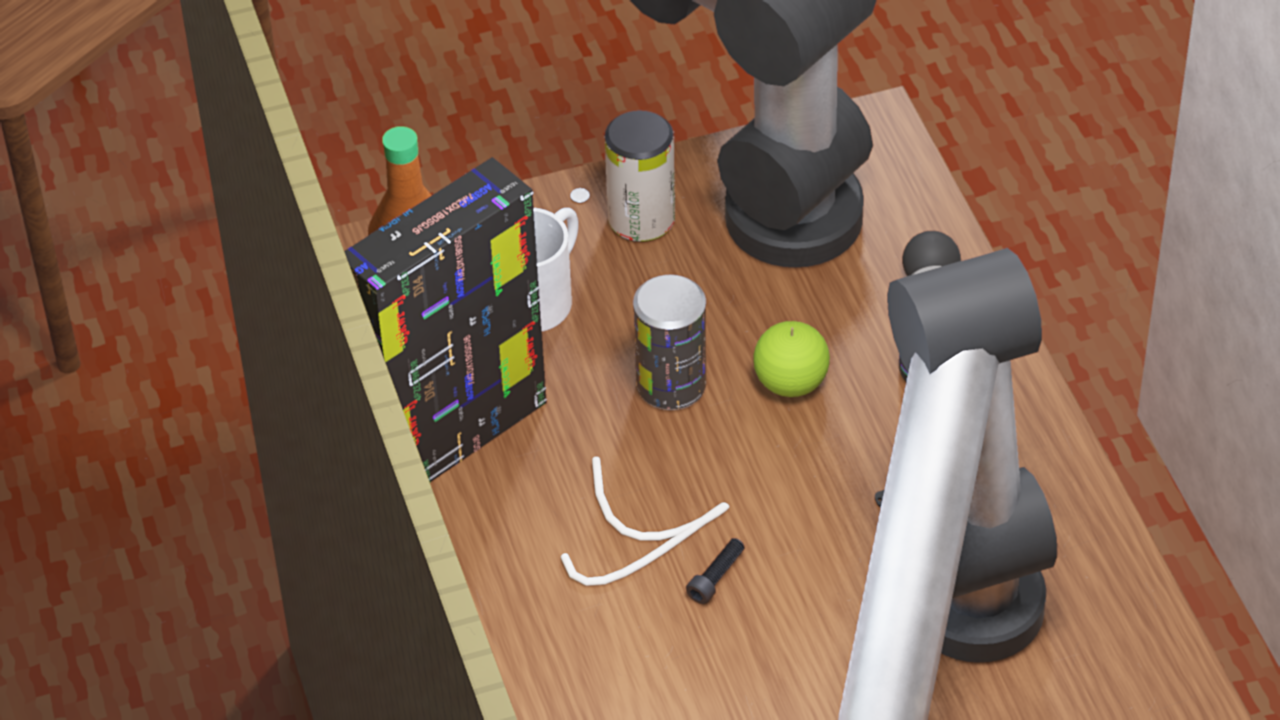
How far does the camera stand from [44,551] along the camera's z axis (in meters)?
3.842

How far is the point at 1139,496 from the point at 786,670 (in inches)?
42.18

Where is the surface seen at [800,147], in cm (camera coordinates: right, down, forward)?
(15.2, -20.1, 312.6)

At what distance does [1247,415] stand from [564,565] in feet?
3.167

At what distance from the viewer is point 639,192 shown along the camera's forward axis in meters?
3.184

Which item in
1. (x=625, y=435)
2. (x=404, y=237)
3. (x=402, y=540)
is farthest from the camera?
(x=625, y=435)

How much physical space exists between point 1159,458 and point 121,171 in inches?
54.04

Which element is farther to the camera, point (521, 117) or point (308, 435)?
point (521, 117)

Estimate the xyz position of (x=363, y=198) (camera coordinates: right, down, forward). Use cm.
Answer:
(-35.2, -20.5, 420.8)

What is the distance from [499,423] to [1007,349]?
56.3cm

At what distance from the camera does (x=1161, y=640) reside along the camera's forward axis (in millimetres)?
2908

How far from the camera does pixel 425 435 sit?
2994 mm

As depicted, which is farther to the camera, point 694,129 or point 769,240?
point 694,129

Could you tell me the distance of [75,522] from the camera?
3869 mm

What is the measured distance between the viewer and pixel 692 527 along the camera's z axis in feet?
9.826

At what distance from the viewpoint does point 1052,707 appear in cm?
286.4

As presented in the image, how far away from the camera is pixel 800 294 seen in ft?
10.466
